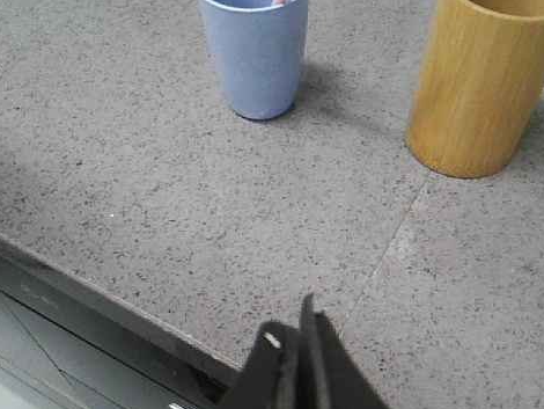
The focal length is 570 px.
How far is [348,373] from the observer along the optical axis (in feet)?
0.294

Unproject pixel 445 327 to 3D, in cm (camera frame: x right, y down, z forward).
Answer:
(10.3, 7.3, 33.8)

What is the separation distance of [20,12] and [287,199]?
1.148 ft

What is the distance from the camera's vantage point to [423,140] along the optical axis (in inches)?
16.08

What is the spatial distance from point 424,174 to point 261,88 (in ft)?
0.444

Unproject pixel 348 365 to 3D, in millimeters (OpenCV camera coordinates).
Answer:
(13, 26, 92)

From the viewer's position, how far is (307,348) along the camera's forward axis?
0.098 metres

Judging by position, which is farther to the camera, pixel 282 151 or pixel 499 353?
pixel 282 151

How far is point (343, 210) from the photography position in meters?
0.396

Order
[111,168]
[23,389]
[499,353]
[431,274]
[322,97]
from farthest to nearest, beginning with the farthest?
[23,389], [322,97], [111,168], [431,274], [499,353]

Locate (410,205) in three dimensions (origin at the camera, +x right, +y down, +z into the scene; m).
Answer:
(0.097, 0.001, 0.397)

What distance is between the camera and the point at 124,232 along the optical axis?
1.275 ft

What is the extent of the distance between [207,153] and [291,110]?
79 mm

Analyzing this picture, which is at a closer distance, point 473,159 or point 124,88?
point 473,159

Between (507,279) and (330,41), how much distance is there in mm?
272

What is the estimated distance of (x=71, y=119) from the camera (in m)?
0.463

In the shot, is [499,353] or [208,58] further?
[208,58]

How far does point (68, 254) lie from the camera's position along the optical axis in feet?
1.240

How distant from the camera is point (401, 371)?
322mm

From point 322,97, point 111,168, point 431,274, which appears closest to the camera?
point 431,274

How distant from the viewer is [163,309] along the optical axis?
35.0 centimetres

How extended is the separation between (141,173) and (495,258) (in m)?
0.254

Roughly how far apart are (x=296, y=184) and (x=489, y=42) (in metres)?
0.158
